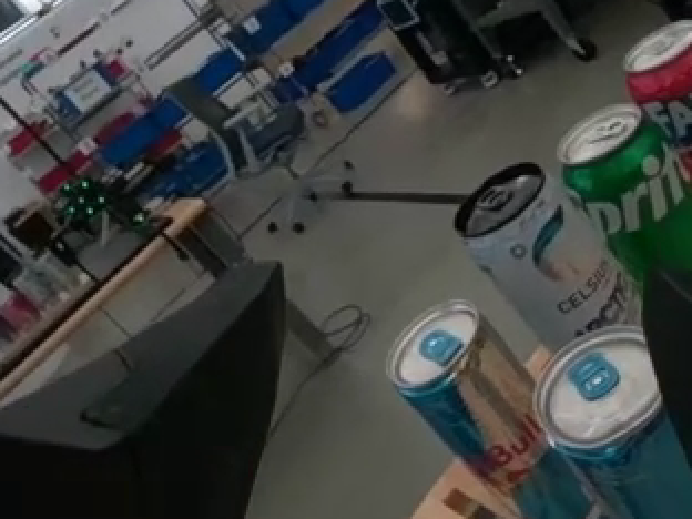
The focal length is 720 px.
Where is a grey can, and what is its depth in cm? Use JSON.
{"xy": [533, 240], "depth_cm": 34.1}
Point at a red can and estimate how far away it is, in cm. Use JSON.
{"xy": [686, 83], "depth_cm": 44.7}
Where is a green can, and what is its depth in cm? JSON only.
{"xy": [622, 169], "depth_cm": 40.1}
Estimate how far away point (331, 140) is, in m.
5.246
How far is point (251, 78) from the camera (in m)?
5.051
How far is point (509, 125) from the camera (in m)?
3.734
